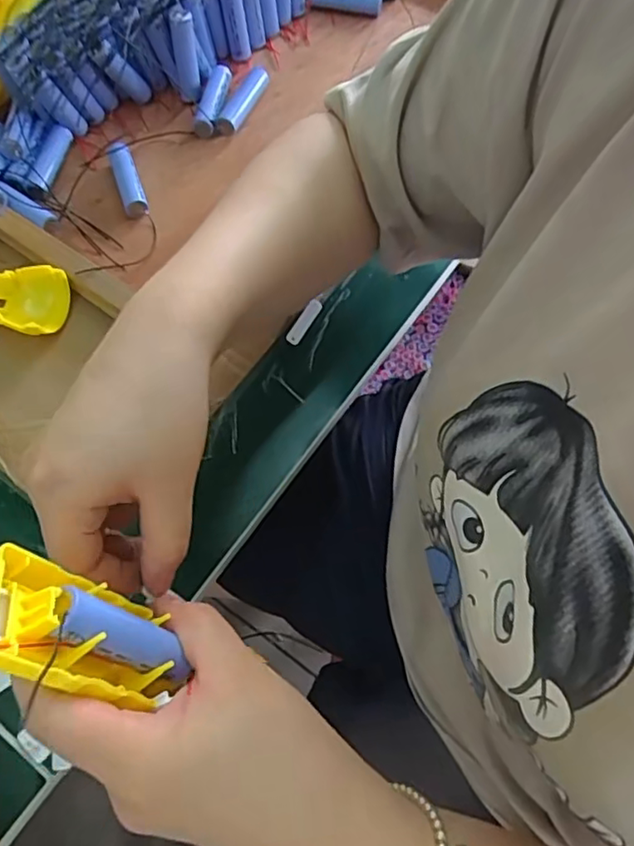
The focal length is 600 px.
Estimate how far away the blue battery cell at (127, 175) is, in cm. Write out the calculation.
Opposite edges: (114, 142), (139, 217)
Physical size ≈ 6.2 cm
Apparent size = √((139 - 114)² + (217 - 142)²) = 79 px
Distance = focal length · physical size / apparent size = 600 · 6.2 / 79 = 47.1 cm
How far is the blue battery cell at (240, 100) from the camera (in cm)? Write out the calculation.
Opposite edges: (265, 68), (219, 133)
Physical size ≈ 6.6 cm
Apparent size = √((265 - 219)² + (133 - 68)²) = 80 px
Distance = focal length · physical size / apparent size = 600 · 6.6 / 80 = 49.5 cm
